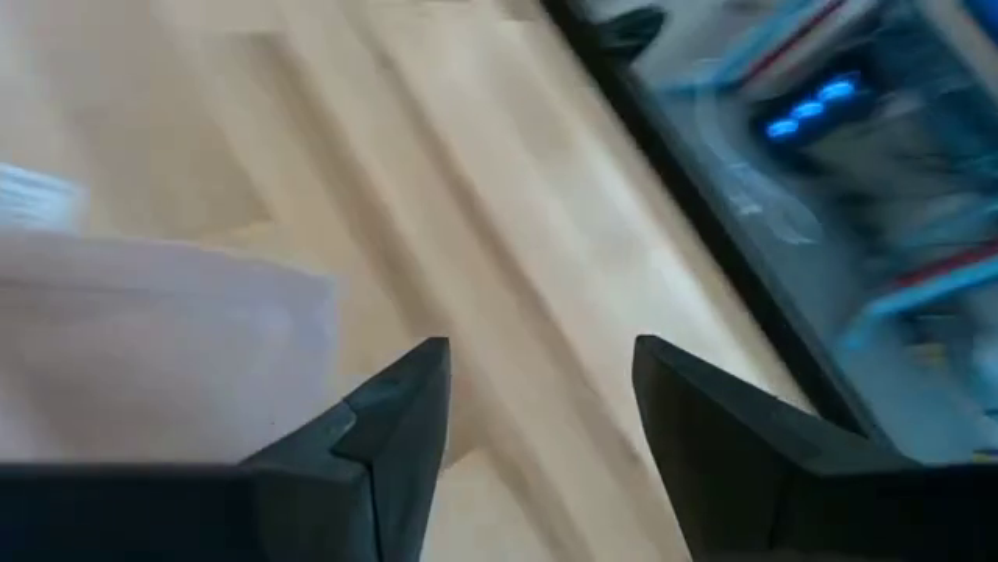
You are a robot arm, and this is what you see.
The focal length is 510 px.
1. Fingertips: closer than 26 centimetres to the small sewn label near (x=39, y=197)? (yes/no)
Yes
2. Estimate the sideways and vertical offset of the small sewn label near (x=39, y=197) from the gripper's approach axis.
Left: 13.8 centimetres, up: 2.8 centimetres
